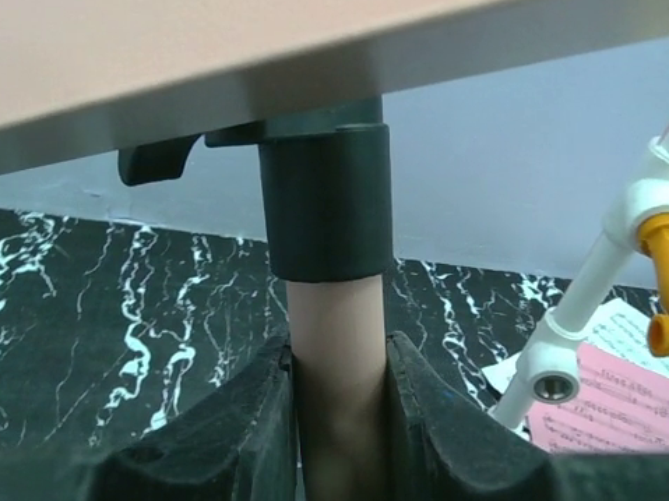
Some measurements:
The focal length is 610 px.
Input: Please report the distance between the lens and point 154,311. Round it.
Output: It's 23 inches away.
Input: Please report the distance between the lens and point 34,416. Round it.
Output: It's 19 inches away.
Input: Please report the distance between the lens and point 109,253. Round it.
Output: It's 25 inches away.
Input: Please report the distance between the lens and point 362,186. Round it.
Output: It's 4 inches away.
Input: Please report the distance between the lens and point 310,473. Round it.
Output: It's 5 inches away.
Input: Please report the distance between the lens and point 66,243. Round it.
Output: It's 25 inches away.
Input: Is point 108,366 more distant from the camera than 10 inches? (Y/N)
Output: Y.
